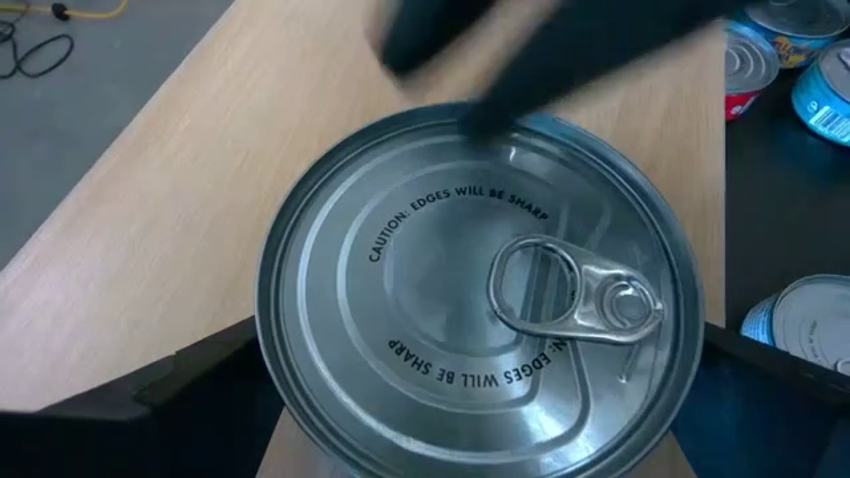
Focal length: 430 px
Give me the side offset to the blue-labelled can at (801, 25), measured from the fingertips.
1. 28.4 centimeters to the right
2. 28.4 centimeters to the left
1
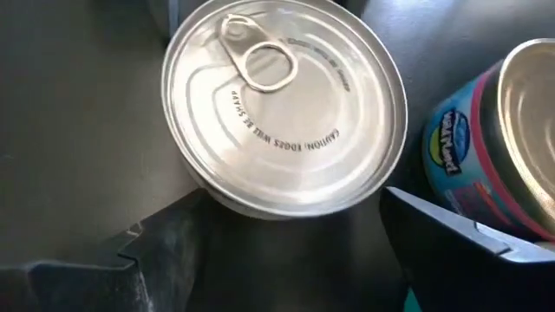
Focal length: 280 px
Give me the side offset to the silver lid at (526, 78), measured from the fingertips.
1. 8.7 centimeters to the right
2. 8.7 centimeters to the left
1
